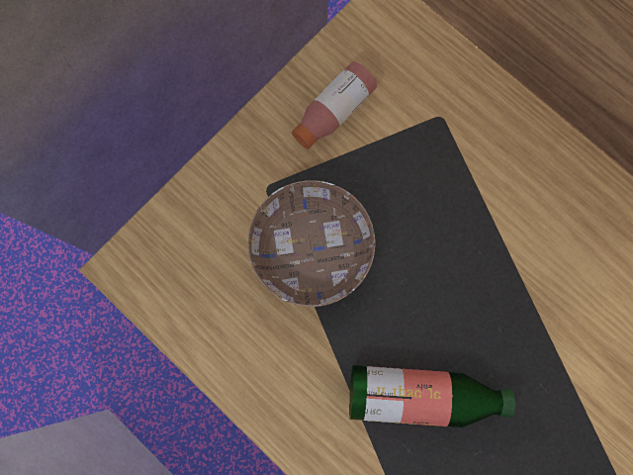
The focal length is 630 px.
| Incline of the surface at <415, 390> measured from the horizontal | 16° |
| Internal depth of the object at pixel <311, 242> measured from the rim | 0.055 m |
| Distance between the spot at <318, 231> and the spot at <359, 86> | 0.182 m |
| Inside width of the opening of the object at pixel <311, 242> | 0.142 m |
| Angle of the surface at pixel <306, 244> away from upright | 90° |
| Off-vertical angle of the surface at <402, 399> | 86° |
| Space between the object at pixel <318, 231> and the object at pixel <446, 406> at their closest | 0.074 m |
